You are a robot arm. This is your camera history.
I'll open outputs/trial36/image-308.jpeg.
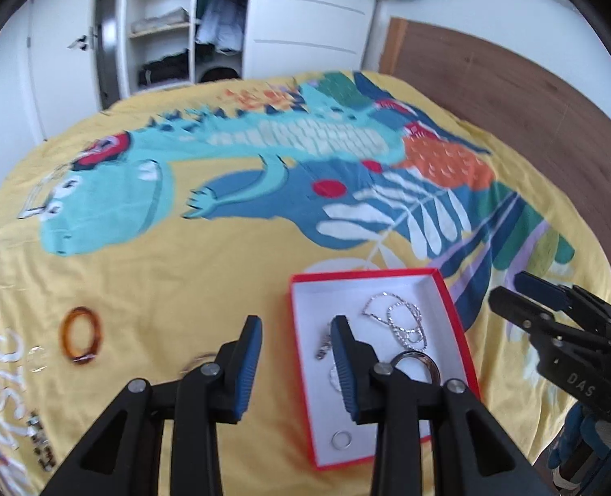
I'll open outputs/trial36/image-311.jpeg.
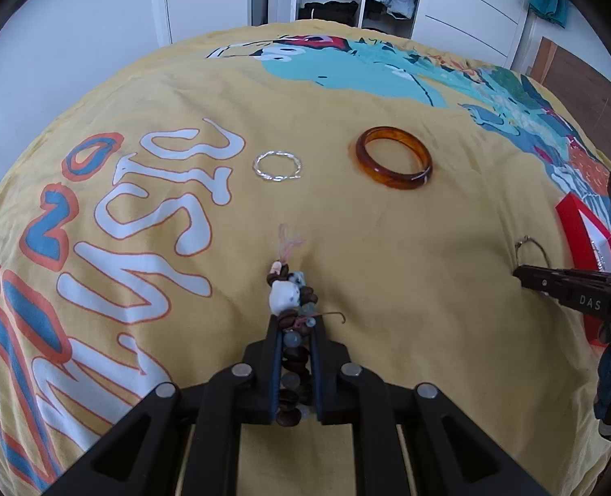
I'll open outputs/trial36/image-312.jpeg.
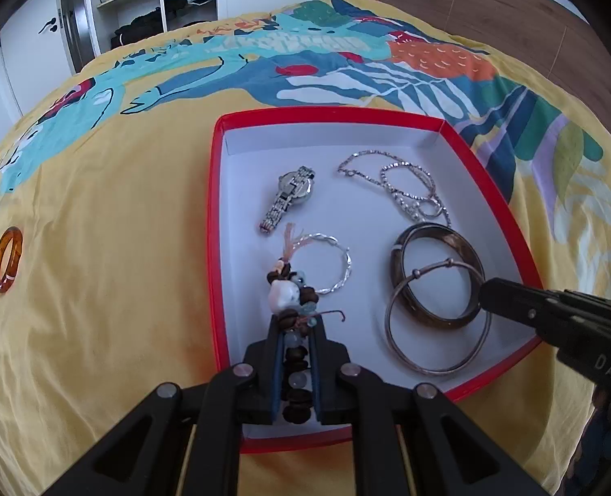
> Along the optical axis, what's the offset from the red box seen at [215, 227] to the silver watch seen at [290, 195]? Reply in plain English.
4.0 cm, approximately.
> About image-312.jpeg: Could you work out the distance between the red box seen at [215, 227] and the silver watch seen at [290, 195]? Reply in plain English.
Looks like 5.9 cm.
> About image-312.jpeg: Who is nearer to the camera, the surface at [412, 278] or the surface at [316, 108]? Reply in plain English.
The surface at [412, 278] is nearer.
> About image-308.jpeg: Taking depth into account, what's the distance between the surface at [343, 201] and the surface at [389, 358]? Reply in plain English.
I'd say 26.0 cm.
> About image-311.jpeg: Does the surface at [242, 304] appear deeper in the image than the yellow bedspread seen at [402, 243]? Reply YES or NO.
NO
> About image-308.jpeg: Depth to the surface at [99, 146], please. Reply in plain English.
The camera is 46.9 cm from the surface at [99, 146].
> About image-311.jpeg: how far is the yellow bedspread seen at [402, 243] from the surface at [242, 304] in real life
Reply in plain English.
About 10.8 cm, straight-line.
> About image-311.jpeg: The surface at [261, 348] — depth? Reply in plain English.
9.0 cm or so.
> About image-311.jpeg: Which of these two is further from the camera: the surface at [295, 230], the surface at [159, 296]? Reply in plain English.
The surface at [295, 230] is deeper.
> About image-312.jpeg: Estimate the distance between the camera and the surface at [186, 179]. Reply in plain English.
About 17.1 cm.
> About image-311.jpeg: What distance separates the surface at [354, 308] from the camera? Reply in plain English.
Estimated at 13.0 cm.
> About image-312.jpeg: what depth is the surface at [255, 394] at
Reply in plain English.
Roughly 6.7 cm from the viewpoint.
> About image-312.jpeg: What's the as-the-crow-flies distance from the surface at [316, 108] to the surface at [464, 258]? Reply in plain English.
15.7 cm
